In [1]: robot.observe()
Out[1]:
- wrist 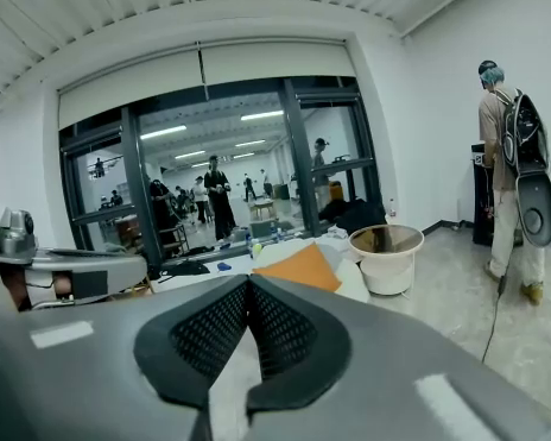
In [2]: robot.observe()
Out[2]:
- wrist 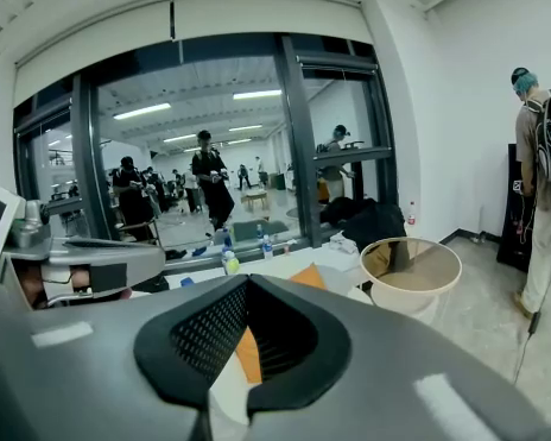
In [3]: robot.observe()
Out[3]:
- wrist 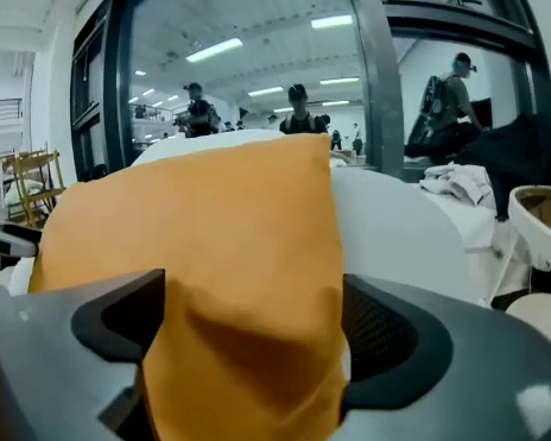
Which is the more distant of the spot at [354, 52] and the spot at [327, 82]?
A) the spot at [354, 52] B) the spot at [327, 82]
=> B
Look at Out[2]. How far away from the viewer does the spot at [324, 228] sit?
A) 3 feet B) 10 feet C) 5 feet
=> C
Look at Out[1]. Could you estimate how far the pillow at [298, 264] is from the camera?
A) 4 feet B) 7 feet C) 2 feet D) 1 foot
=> A
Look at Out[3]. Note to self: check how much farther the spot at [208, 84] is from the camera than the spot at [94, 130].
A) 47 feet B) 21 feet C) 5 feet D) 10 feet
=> D
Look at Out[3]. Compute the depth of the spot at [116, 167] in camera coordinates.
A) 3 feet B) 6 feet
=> A
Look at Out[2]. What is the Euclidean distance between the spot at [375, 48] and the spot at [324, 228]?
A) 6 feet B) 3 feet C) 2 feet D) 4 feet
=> A
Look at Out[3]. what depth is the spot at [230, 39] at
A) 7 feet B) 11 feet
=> A
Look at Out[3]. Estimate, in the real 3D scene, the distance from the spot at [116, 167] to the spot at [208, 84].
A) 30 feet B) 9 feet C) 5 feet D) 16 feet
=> D
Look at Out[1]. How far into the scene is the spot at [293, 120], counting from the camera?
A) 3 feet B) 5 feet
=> B
